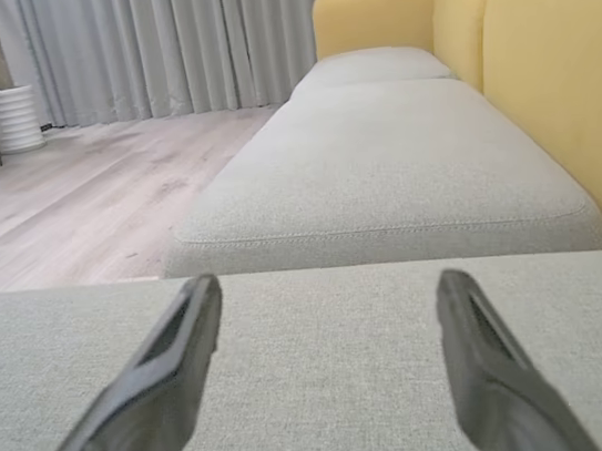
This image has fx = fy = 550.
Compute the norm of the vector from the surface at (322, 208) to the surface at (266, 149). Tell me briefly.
Around 13.5 inches.
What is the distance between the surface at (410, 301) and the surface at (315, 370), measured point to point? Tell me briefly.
Just about 4.1 inches.
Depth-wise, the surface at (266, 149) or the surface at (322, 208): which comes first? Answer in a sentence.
I'd say the surface at (322, 208).
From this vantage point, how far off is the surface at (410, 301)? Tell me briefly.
Somewhere near 15.4 inches.
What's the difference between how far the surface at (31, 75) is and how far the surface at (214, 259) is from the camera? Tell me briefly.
121.4 inches.
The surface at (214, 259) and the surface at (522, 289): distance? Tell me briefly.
approx 15.7 inches
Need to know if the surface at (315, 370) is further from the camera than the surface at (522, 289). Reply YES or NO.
NO
